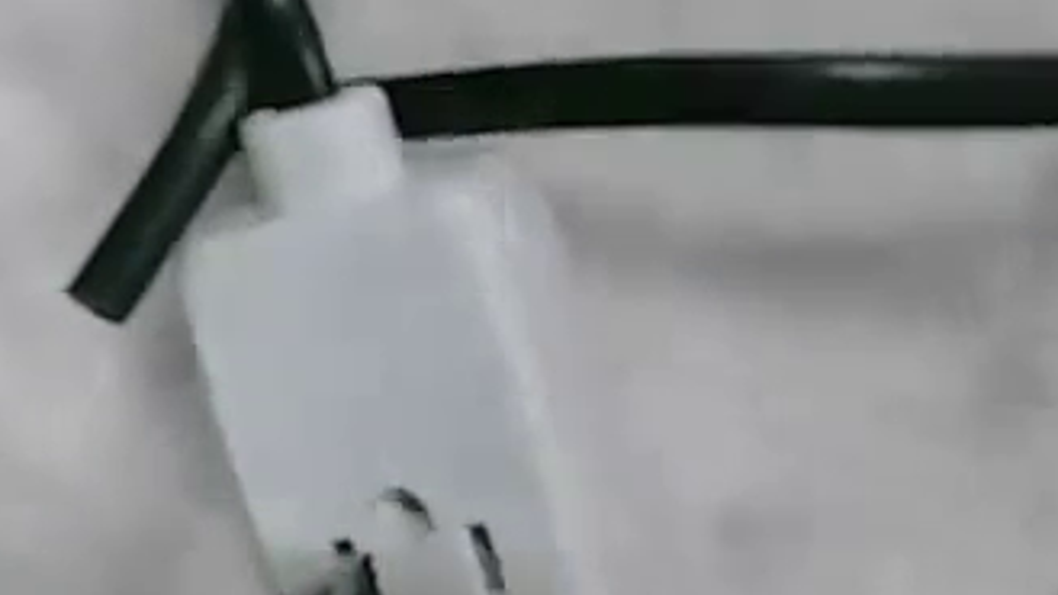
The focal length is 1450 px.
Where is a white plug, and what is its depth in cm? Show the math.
Pixel: (384, 345)
Endpoints: (235, 469), (575, 399)
Size in pixels = √((575 − 235)² + (469 − 399)²) = 347 px
Actual size ≈ 3.2 cm
Distance = focal length × actual size / size in pixels = 1450 × 3.2 / 347 = 13.4 cm
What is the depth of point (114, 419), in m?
0.138
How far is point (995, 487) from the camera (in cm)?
13.6
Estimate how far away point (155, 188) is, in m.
0.127
